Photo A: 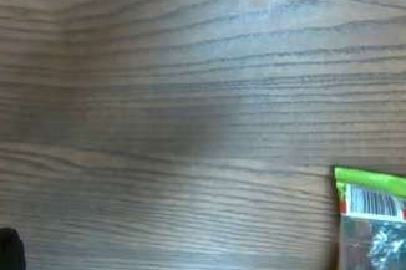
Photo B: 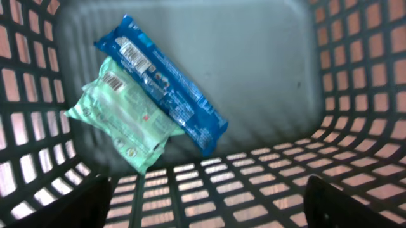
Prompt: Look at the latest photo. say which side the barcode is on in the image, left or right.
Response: Left.

